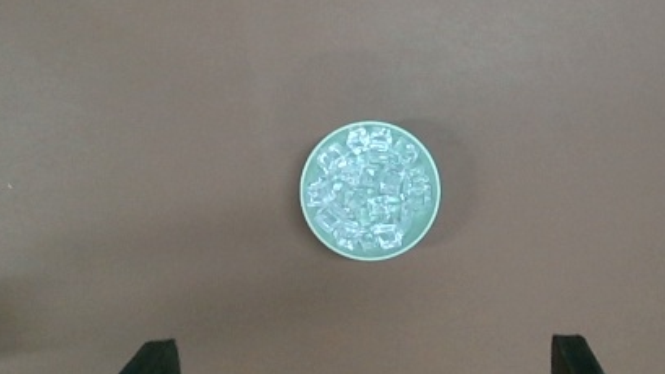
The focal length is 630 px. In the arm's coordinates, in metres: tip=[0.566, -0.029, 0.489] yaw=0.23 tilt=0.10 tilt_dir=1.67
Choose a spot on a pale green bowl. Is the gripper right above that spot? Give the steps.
Pale green bowl: pixel (421, 223)
Spot straight below the gripper: (387, 175)
Gap right in the image: about 0.033 m
Gap up in the image: about -0.047 m
Image right, in the arm's axes = (cos(yaw), sin(yaw)) = (cos(0.23), sin(0.23)) = (0.974, 0.228)
Image up, in the arm's axes = (-sin(yaw), cos(yaw)) = (-0.228, 0.974)
Move = gap right * image right + gap up * image up = 0.033 * (0.974, 0.228) + (-0.047) * (-0.228, 0.974) = (0.043, -0.038) m
Target = tip + move = (0.566, -0.029) + (0.043, -0.038) = (0.609, -0.067) m
Distance to move = sqrt(0.043^2 + (-0.038)^2) = 0.057 m
Lined up (within 0.02 m)? 0.057 >= 0.02, so no
